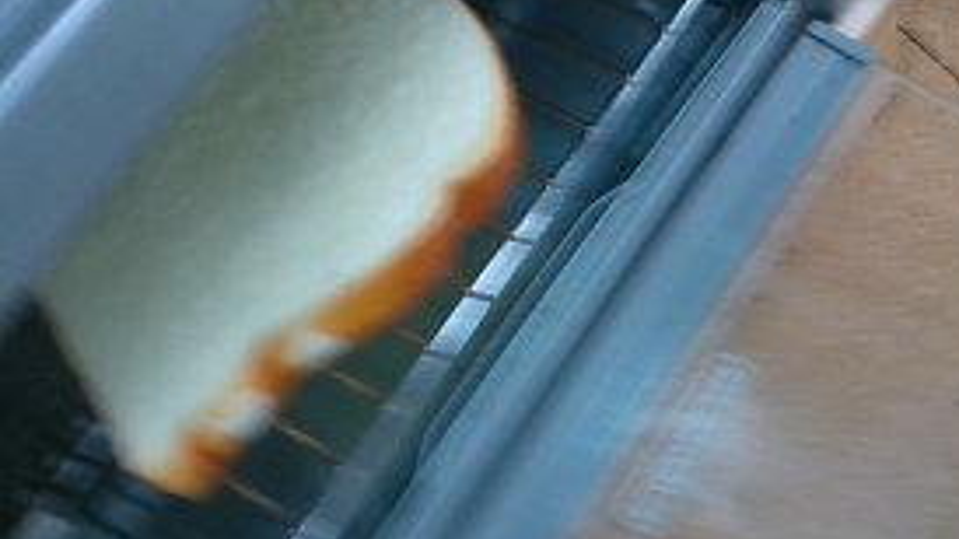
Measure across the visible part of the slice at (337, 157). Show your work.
Actual span ≈ 13.4 cm
Edge pixels: (111, 426), (463, 8)
Span in pixels = √((463 - 111)² + (426 - 8)²) = 546 px
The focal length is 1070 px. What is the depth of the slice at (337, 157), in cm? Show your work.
Depth = focal length × actual span / span in pixels = 1070 × 13.4 / 546 = 26.3 cm
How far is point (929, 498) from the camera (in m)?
0.353
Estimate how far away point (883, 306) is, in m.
0.384
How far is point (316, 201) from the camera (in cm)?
26.2
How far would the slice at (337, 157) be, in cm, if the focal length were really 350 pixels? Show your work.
Depth = focal length × actual span / span in pixels = 350 × 13.4 / 546 = 8.6 cm
